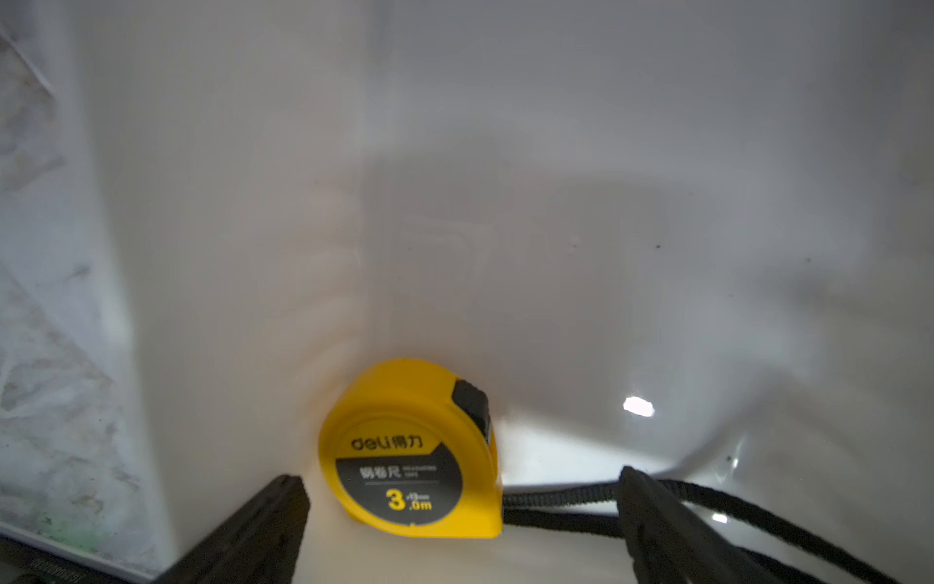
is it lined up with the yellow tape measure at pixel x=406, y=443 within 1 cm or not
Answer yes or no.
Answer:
no
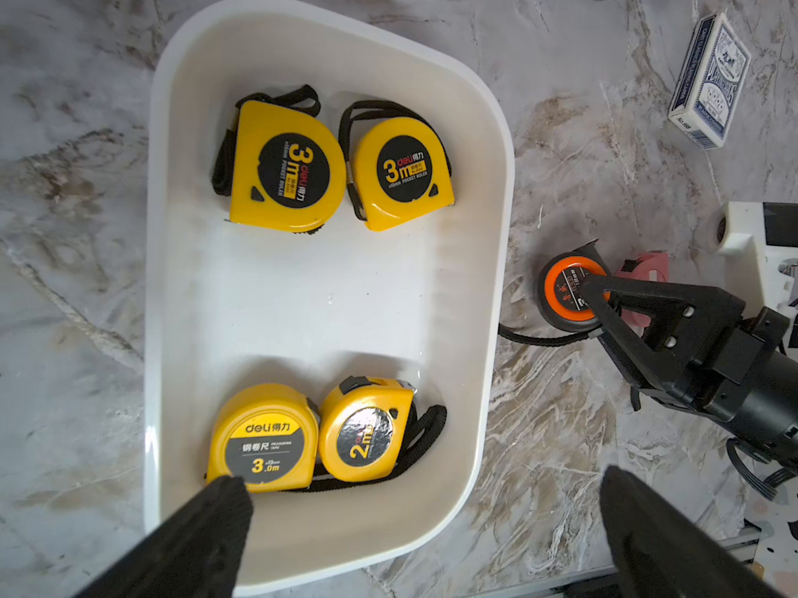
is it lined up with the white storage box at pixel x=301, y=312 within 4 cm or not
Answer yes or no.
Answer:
no
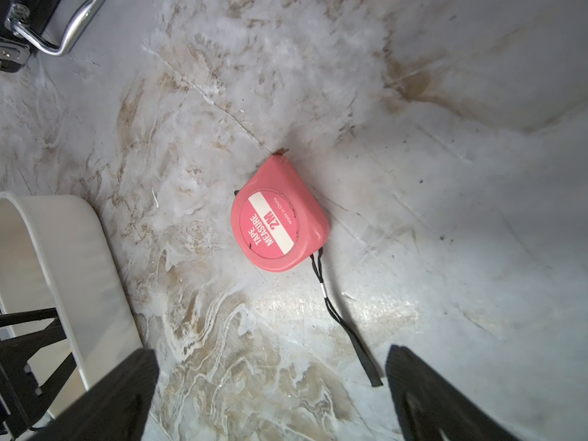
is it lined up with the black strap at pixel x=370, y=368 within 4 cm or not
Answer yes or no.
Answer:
no
